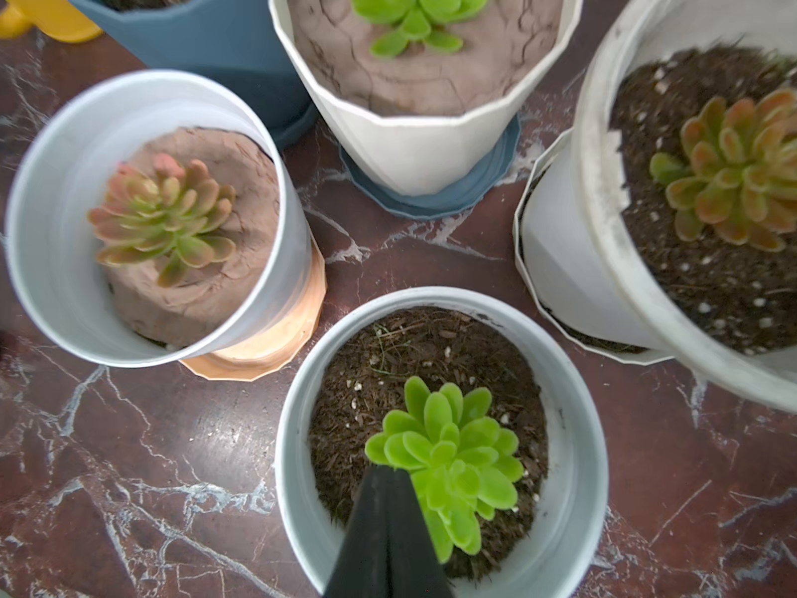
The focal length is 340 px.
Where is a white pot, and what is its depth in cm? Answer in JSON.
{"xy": [137, 106], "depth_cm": 17.5}
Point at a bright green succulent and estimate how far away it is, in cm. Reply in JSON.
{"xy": [442, 441], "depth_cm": 13.2}
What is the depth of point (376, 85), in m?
0.17
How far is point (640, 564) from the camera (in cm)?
23.3
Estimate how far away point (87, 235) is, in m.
0.18
